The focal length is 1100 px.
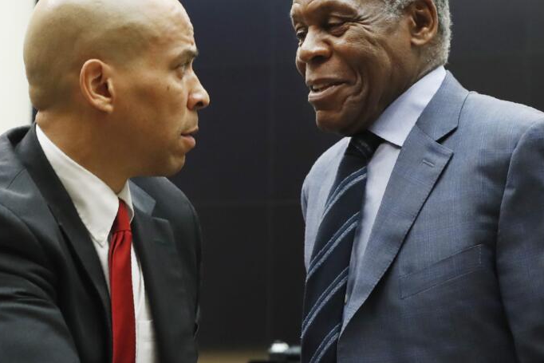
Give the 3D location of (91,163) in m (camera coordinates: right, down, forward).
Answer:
(-0.29, -0.03, 1.76)

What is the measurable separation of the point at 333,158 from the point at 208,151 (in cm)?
428

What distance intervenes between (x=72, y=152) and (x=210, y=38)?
4.87 m

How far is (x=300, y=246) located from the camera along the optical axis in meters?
6.22

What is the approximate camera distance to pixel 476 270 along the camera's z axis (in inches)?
66.7

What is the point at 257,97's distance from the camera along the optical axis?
6431mm

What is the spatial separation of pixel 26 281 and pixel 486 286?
69 cm

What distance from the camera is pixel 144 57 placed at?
1.75 metres

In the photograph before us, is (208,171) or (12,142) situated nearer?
(12,142)

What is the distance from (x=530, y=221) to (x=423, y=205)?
185mm

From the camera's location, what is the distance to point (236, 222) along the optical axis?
20.9ft

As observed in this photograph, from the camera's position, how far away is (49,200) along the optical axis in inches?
66.0

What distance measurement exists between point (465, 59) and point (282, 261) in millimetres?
1544

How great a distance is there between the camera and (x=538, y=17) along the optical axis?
20.4 ft

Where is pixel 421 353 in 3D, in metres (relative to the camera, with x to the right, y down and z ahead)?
(0.23, 0.27, 1.70)

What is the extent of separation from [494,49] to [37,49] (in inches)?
189

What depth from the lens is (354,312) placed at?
1.76 meters

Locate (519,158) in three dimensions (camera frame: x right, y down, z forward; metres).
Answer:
(0.38, -0.04, 1.70)

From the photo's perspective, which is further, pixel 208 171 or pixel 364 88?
pixel 208 171

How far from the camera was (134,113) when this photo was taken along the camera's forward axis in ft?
5.74
